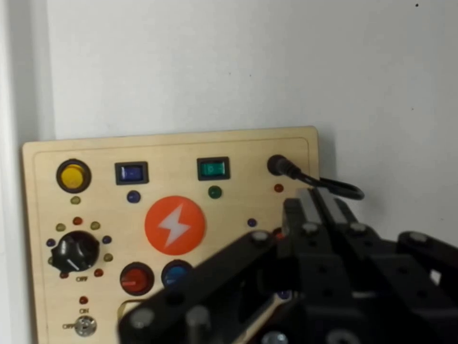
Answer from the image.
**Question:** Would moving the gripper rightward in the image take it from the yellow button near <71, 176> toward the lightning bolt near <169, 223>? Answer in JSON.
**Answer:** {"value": "yes"}

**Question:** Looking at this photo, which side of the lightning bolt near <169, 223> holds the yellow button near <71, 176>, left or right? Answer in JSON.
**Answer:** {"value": "left"}

